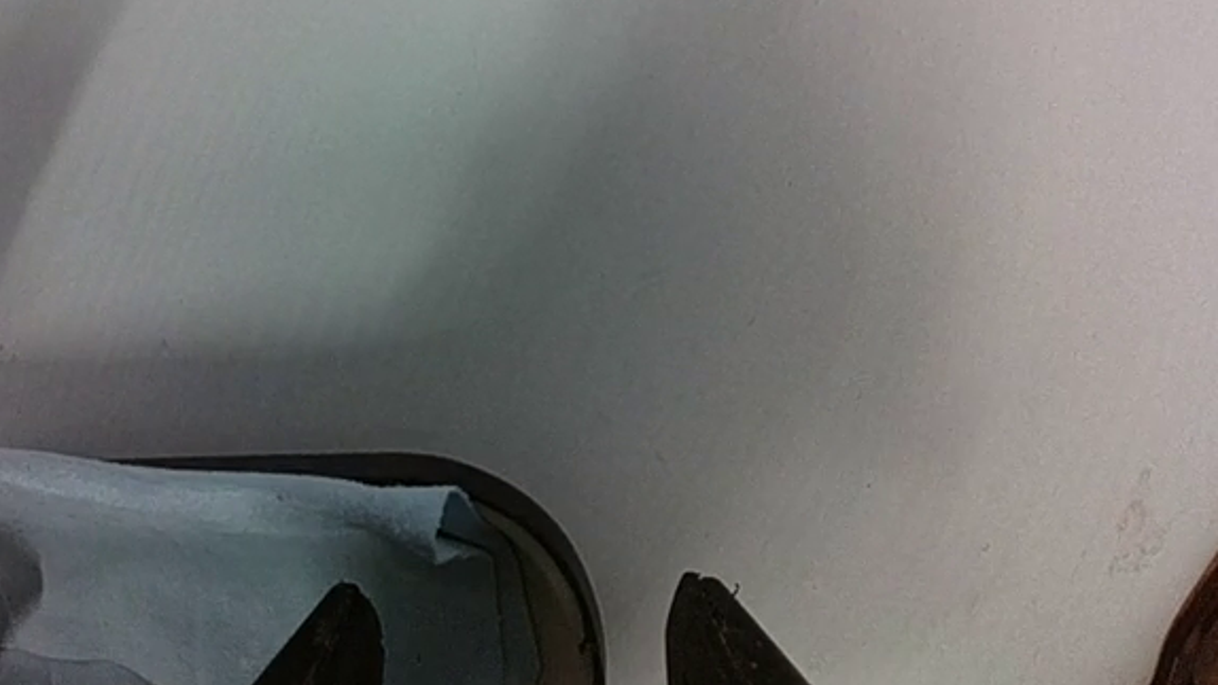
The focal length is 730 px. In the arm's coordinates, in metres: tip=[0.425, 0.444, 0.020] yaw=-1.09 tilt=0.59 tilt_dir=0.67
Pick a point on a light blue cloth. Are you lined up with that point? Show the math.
Light blue cloth: at (88, 577)
Where the gripper would land: (543, 572)
Gap right in the picture ~ -0.093 m
Gap up in the picture ~ -0.010 m
Picture right, in the arm's axes = (cos(yaw), sin(yaw)) = (cos(-1.09), sin(-1.09)) = (0.462, -0.887)
Picture up, in the arm's axes = (-sin(yaw), cos(yaw)) = (0.887, 0.462)
Move = gap right * picture right + gap up * picture up = -0.093 * (0.462, -0.887) + (-0.010) * (0.887, 0.462) = (-0.052, 0.078) m
New position = tip + move = (0.425, 0.444) + (-0.052, 0.078) = (0.373, 0.522) m
Distance to move = sqrt((-0.052)**2 + 0.078**2) = 0.094 m
Lined up (within 0.02 m)? 0.094 >= 0.02, so no
